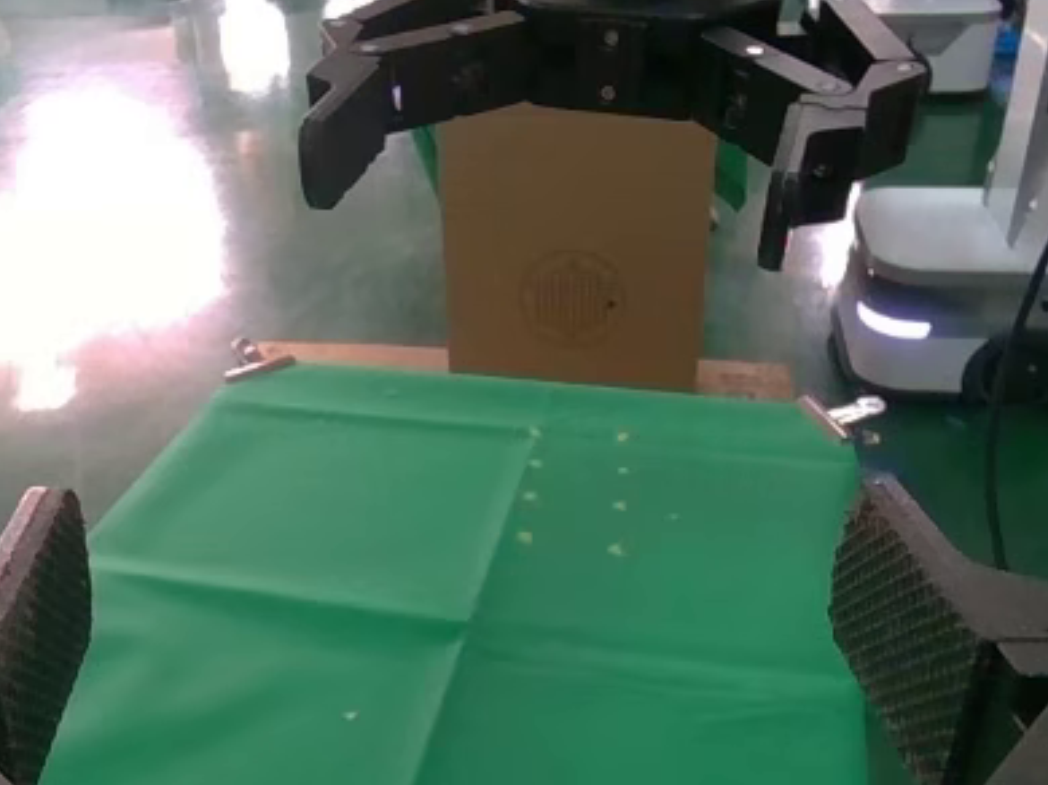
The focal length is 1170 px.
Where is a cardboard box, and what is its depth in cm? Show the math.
Pixel: (576, 192)
Edges: (445, 236), (705, 255)
Apparent size = sqrt((705 - 445)^2 + (255 - 236)^2) = 261 px
Actual size ≈ 35.3 cm
Depth = focal length * actual size / apparent size = 1170 * 35.3 / 261 = 158.2 cm
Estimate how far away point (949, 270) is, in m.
1.97
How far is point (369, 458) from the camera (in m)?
0.97
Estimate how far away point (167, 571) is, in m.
0.85
